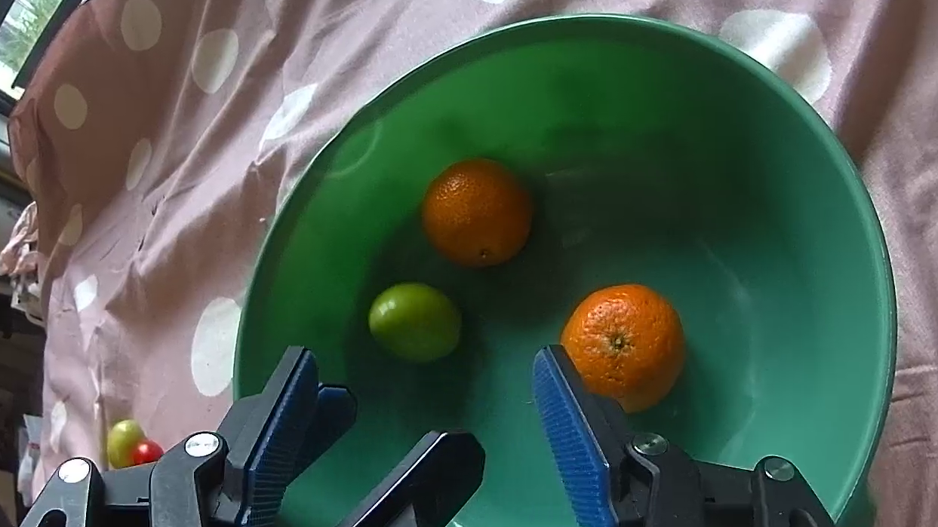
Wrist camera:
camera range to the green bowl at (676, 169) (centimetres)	16.2
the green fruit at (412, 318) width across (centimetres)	3.8
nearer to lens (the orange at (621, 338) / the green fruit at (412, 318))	orange
